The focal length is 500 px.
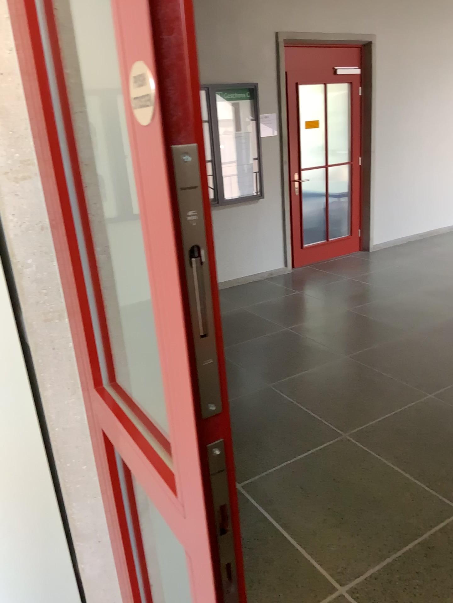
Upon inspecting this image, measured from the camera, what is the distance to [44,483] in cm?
133

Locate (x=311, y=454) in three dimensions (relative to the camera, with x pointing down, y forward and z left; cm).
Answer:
(81, 253, -43)

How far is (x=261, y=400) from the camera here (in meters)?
3.07

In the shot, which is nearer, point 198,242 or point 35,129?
point 198,242

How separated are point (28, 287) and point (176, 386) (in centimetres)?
63

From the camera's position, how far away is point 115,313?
1145 mm

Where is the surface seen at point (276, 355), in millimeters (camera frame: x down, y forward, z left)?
(443, 3650, -368)

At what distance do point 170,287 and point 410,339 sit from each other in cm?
351

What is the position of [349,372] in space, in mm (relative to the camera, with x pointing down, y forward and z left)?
(512, 3322, -818)

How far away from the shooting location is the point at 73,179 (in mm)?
950

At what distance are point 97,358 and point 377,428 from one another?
2.07 meters

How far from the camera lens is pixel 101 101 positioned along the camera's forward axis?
114 centimetres

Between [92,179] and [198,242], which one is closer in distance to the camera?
[198,242]

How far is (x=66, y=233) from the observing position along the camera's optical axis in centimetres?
96

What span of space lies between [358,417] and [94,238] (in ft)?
7.16

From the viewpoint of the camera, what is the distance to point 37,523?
1.35 metres

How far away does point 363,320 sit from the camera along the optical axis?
13.7 feet

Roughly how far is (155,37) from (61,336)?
0.78m

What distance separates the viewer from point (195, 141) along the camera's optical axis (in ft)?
1.71

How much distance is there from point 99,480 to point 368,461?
1640mm

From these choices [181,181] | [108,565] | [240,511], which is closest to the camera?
[181,181]

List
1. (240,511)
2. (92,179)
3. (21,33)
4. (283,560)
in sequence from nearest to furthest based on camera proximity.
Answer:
(21,33) → (92,179) → (283,560) → (240,511)

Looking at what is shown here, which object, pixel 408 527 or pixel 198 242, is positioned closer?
pixel 198 242
